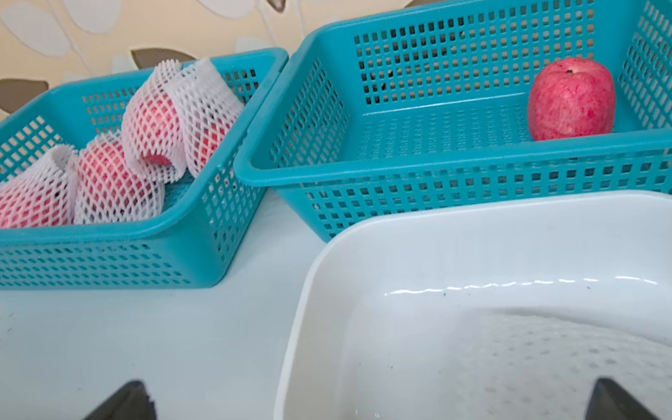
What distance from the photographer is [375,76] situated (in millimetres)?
487

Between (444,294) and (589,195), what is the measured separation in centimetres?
11.5

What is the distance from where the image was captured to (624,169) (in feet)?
0.84

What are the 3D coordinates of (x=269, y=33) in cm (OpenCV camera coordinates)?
(-7.8, -20.0, 51.1)

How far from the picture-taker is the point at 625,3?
381 millimetres

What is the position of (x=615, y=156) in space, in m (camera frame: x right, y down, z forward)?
(0.165, -0.030, 0.246)

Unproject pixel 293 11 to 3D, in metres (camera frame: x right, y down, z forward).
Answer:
(-0.048, -0.216, 0.487)

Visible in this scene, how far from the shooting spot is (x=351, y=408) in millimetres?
283

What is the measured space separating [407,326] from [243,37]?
1.248ft

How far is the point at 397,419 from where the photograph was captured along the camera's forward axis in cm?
27.0

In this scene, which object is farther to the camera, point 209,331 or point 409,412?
point 209,331

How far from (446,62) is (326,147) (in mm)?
160

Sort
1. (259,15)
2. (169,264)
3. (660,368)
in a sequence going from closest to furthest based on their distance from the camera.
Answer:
(660,368)
(169,264)
(259,15)

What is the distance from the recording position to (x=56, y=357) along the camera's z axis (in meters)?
0.39

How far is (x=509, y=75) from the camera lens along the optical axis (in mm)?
453

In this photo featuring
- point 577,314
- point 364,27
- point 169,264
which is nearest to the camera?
point 577,314

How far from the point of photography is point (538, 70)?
1.450 feet

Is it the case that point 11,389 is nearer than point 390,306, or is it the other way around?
point 390,306

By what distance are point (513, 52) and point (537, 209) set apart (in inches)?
9.45

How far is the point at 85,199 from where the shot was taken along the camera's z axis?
0.46 meters

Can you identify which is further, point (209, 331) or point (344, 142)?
point (344, 142)

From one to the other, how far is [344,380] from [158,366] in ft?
0.49

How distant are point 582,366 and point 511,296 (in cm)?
5.9
